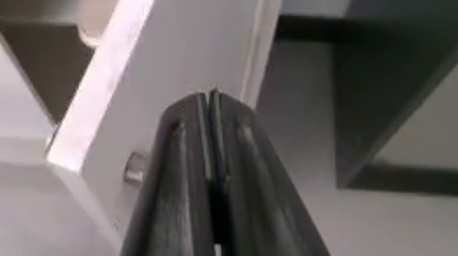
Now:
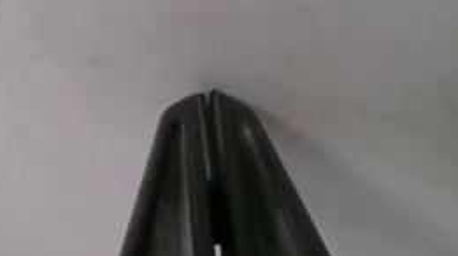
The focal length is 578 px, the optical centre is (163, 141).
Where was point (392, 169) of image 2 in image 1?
out of view
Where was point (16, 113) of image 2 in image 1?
out of view
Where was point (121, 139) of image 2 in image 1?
out of view
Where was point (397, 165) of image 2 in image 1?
out of view
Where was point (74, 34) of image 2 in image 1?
out of view
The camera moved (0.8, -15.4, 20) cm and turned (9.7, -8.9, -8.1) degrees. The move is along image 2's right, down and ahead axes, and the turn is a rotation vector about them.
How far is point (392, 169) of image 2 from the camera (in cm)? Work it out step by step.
Match in image 1: out of view, so can't triangulate
Estimated depth ≈ 12.9 cm
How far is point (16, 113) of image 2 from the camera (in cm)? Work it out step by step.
Match in image 1: out of view, so can't triangulate
Estimated depth ≈ 16.0 cm
